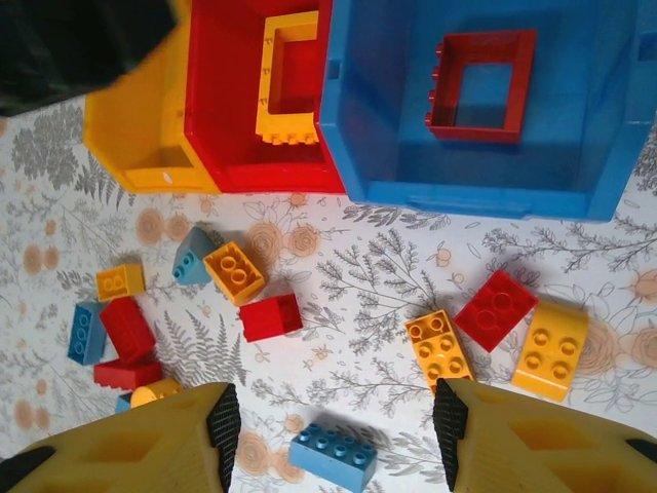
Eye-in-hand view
quick q: the loose legos at 272,316 farther from cam than the spot at 190,296? (yes/no) No.
If you measured from the camera, would the spot at 117,109 or the spot at 45,292 be closer? spot at 117,109
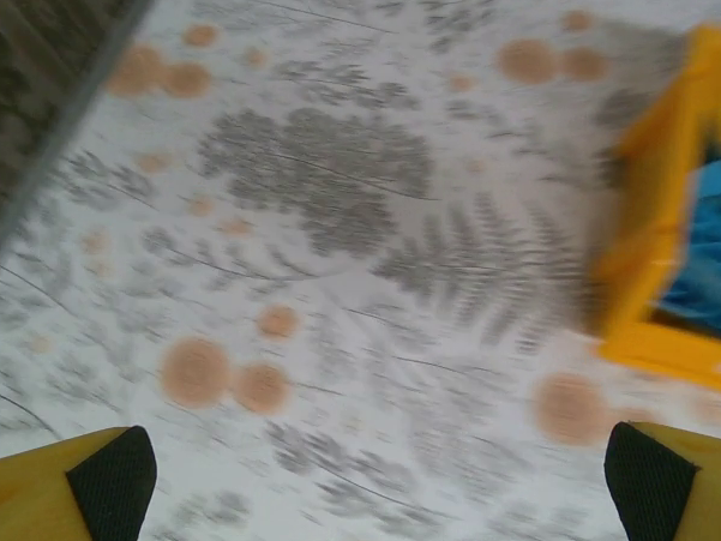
quick q: the yellow bin at 654,228 farther from cam than the spot at 385,270? (yes/no) No.
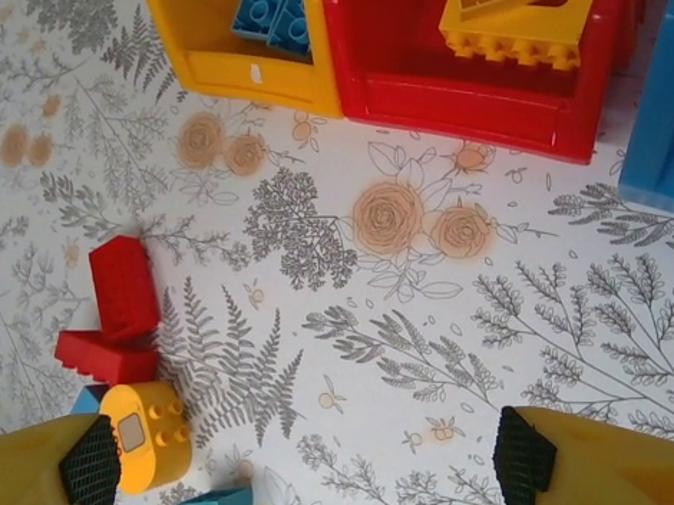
quick q: the spot at 547,228 farther from cam than the orange brick at 145,432? (yes/no) No.
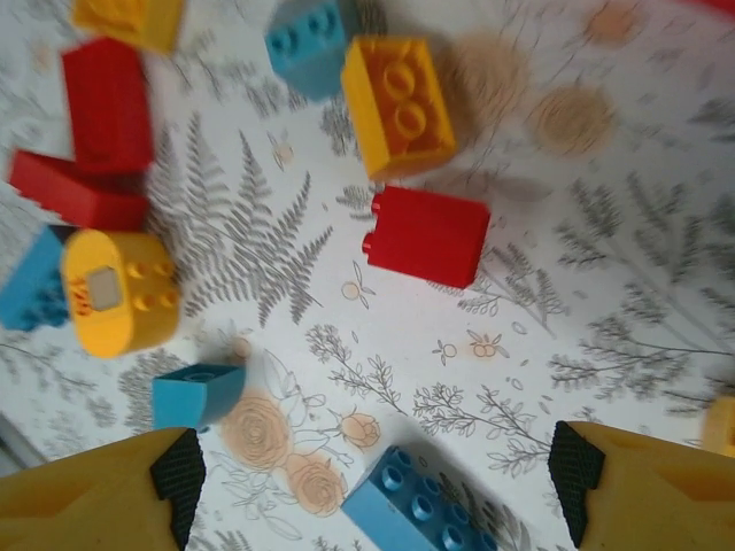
quick q: the blue lego at 415,514 farther from cam than the spot at 21,115? (yes/no) No.
